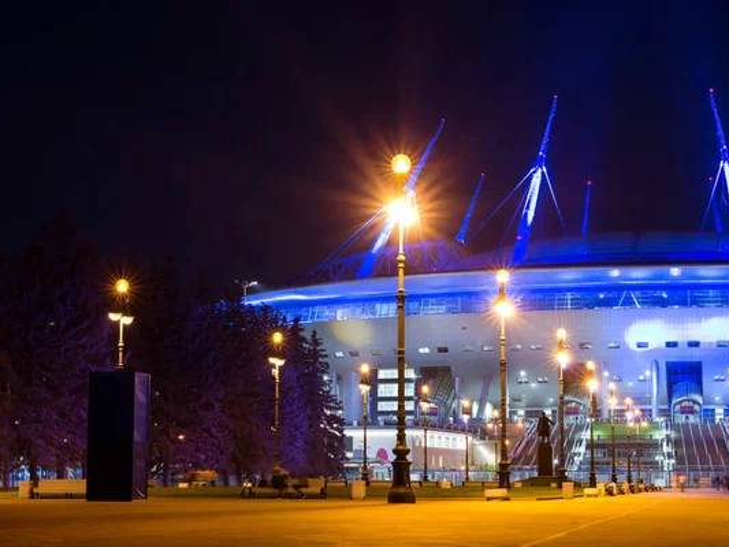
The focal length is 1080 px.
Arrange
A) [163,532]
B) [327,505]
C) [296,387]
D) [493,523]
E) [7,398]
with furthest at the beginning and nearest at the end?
[296,387] → [7,398] → [327,505] → [493,523] → [163,532]

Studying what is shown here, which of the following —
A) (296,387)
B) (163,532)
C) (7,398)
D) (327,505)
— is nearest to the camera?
(163,532)

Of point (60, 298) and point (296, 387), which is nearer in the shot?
point (60, 298)

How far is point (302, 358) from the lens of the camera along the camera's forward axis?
79.5 m

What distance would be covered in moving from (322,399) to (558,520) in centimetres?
5919

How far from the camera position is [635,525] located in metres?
17.4

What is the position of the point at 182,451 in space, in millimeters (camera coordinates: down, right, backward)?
(9028, -9199, -54833)

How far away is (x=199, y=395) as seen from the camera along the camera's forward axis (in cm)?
5686

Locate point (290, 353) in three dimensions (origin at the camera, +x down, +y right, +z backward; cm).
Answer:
(564, -520, -7632)

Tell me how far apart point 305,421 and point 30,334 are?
2850 cm

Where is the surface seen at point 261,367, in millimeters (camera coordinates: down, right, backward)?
(5711, -6251, -66017)

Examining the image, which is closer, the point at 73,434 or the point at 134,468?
the point at 134,468

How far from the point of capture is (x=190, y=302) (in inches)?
2329

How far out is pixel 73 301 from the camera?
47.3m

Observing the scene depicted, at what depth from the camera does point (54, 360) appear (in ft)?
152

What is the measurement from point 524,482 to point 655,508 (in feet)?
96.2

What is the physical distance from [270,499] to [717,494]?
93.8 ft

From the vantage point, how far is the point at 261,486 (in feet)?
143

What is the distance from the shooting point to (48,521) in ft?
57.5

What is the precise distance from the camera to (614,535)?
48.1 feet

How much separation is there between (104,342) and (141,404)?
67.1ft

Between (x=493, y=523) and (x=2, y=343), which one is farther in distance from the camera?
(x=2, y=343)

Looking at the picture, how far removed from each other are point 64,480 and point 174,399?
21665 millimetres
